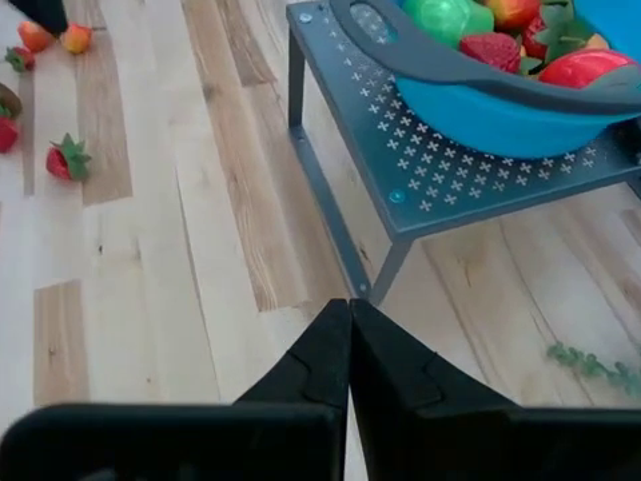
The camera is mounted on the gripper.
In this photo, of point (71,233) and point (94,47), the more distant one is point (94,47).
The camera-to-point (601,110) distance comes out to 19.2cm.
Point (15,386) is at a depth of 31.6cm.
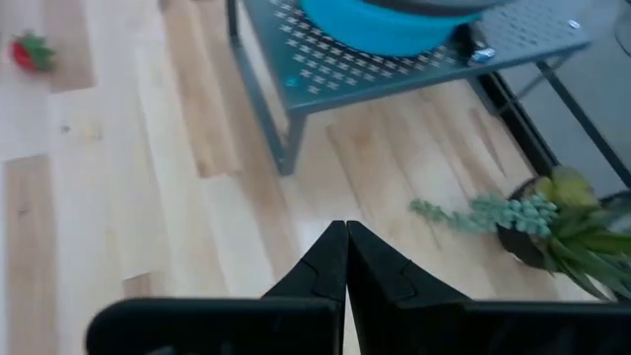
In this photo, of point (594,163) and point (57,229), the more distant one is point (594,163).
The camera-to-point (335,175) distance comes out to 36.9cm.
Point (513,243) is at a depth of 33.1cm.
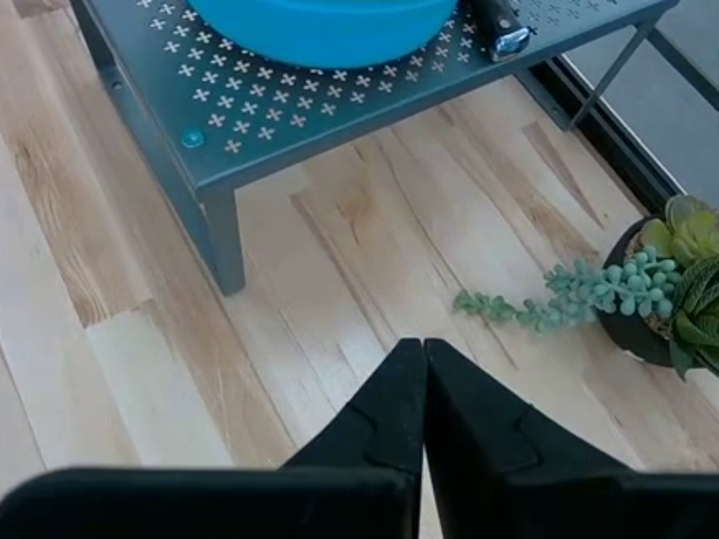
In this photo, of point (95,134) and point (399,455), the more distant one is point (95,134).
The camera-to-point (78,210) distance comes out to 36.1cm.
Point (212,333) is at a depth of 33.8cm.
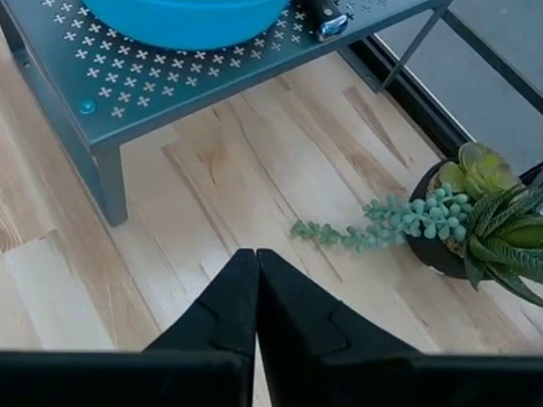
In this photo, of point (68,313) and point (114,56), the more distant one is point (68,313).
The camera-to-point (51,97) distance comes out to 37.0cm.
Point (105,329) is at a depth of 30.3cm.
